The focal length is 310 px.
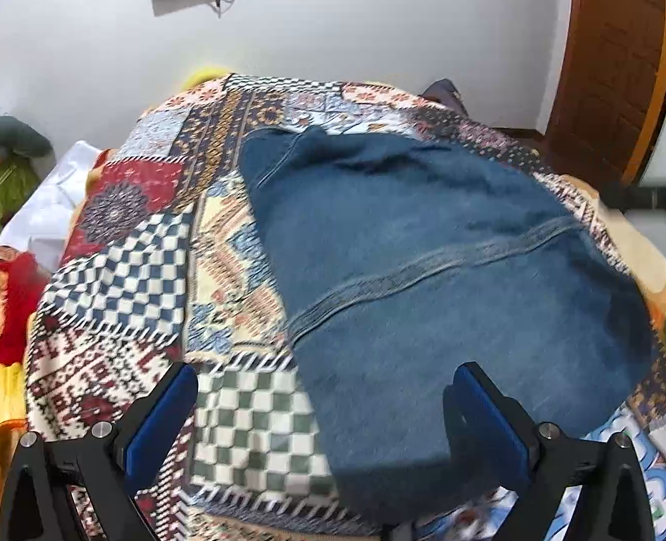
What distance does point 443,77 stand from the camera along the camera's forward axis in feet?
4.428

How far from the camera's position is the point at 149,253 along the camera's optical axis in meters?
0.283

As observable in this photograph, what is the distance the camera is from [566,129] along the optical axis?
1.462 metres

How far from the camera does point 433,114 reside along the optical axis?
1.574 feet

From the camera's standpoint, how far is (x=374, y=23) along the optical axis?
1062 mm

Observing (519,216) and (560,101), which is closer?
(519,216)

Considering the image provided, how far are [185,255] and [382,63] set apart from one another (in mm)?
1426

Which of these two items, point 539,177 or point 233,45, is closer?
point 539,177

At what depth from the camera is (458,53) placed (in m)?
1.245

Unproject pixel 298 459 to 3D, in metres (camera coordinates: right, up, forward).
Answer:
(-0.022, -0.122, 0.171)

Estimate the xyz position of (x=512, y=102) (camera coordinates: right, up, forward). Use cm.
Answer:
(118.8, 111.5, 154.9)

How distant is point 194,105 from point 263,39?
841mm

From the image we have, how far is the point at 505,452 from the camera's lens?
64 millimetres

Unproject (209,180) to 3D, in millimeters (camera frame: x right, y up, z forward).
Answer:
(-170, 126, 389)

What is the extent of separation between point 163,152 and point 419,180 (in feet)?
1.376

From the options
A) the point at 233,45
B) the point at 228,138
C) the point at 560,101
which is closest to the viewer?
the point at 228,138

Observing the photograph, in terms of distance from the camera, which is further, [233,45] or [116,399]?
[233,45]

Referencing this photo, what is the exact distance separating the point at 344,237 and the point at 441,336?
84 mm

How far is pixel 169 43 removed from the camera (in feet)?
2.862

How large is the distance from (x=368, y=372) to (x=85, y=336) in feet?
0.923

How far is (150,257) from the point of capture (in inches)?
11.10

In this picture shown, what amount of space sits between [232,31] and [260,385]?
1358mm

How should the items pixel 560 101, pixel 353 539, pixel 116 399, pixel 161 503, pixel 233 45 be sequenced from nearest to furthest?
pixel 353 539
pixel 161 503
pixel 116 399
pixel 233 45
pixel 560 101
